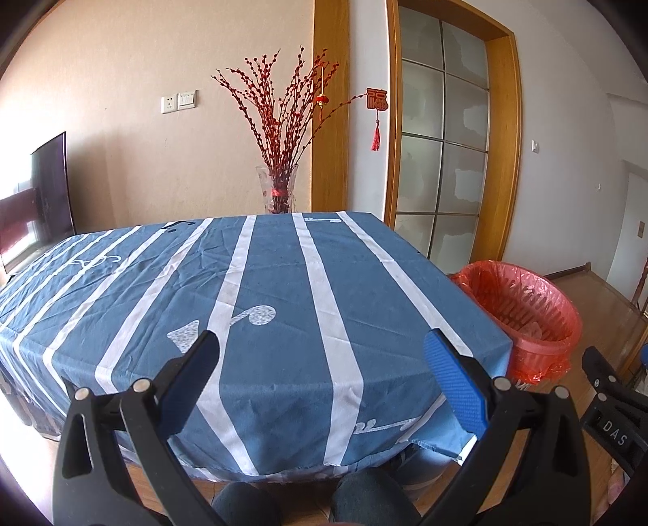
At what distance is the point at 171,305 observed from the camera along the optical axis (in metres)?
0.295

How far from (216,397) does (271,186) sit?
664 mm

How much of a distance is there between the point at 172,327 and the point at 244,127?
93.5cm

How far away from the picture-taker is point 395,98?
3.031ft

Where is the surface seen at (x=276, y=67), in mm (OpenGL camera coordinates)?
(-197, 840, -802)

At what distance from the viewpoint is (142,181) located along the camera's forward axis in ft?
2.939

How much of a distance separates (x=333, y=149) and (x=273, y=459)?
1064 mm

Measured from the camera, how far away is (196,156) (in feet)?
3.002

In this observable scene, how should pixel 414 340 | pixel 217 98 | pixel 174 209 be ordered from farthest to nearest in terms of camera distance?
pixel 174 209 → pixel 217 98 → pixel 414 340

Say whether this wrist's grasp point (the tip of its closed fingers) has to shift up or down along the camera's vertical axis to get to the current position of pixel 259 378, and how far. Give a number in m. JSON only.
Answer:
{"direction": "down", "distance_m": 0.069}

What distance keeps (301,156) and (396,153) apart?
0.438 m

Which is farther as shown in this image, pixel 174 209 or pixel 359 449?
pixel 174 209

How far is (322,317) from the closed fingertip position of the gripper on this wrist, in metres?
0.165

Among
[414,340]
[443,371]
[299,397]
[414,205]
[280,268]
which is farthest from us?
[414,205]

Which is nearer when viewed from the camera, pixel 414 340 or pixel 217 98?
pixel 414 340

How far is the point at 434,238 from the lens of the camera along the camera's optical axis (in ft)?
5.448

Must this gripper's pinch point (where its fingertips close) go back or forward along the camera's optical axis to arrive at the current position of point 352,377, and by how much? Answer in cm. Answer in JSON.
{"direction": "forward", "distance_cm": 8.2}

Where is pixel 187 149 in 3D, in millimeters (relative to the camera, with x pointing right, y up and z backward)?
(-591, 507, -890)

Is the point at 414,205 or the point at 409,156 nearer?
the point at 409,156

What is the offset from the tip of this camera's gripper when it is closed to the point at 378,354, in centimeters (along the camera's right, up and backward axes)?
(5.7, -5.7, -10.9)

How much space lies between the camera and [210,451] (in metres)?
0.227

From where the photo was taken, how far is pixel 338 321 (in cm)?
28.7

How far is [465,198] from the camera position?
1.552 metres

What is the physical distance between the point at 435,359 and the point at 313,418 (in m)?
0.174

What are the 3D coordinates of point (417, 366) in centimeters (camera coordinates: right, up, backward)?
(9.6, -10.3, -22.2)

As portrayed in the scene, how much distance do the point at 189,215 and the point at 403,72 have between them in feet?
4.757

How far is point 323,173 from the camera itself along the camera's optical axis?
103.7 cm
